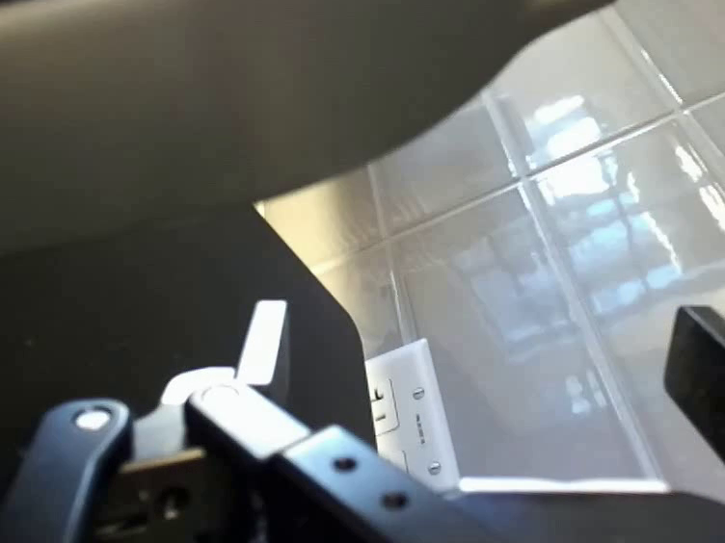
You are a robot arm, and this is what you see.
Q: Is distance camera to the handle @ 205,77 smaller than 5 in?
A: yes
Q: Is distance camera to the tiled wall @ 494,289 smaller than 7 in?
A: no
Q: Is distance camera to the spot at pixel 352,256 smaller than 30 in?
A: yes
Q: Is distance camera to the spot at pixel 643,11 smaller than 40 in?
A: yes
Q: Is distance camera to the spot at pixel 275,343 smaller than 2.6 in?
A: no
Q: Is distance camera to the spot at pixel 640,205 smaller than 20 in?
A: yes
